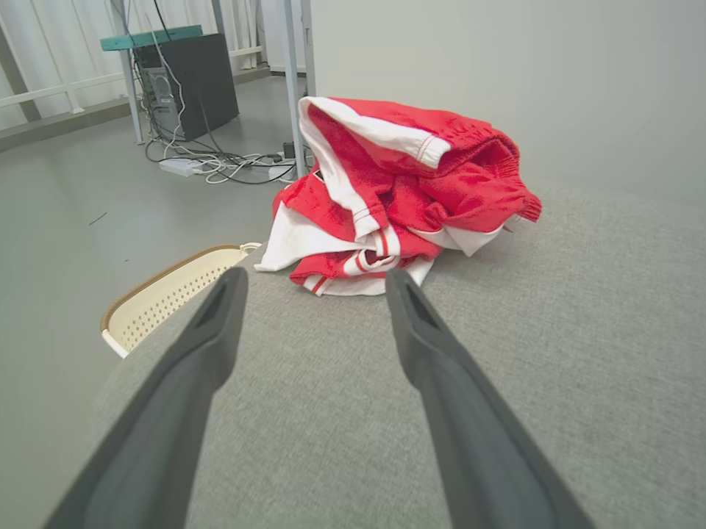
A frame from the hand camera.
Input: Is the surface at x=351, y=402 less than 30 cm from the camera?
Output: yes
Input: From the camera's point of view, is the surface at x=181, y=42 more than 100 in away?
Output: no
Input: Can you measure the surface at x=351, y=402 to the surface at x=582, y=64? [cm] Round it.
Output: ~65 cm
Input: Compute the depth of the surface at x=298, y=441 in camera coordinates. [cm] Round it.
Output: ~19 cm
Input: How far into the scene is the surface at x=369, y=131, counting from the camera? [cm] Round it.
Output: ~25 cm
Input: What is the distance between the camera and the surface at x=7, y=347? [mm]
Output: ~744 mm
